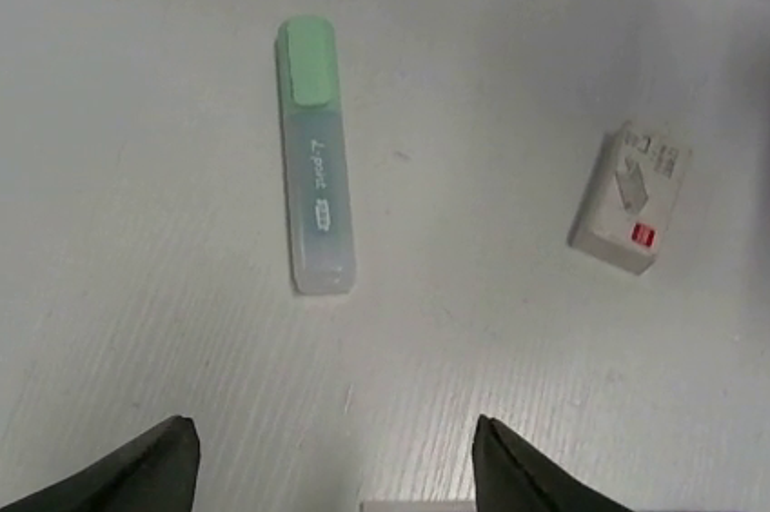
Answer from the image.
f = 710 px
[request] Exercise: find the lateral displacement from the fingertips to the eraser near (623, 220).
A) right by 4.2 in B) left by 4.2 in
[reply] A) right by 4.2 in
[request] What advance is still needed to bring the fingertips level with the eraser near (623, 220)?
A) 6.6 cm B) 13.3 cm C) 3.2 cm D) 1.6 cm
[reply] B) 13.3 cm
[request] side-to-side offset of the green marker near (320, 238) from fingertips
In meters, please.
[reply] left by 0.011 m
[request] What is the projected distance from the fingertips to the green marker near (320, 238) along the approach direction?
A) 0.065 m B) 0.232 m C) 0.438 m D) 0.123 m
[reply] D) 0.123 m
